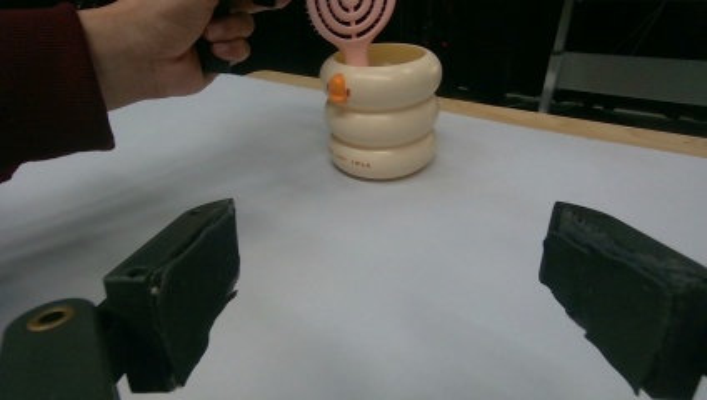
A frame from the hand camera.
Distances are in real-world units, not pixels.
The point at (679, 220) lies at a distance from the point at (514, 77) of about 1663 millimeters.
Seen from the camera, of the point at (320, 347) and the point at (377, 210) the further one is the point at (377, 210).
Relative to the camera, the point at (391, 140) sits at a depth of 300 millimeters.
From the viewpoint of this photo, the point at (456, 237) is 258 millimeters away.
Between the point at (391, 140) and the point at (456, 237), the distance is 96 millimeters.
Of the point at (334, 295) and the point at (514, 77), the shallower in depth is the point at (334, 295).
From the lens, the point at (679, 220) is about 254 millimeters away.
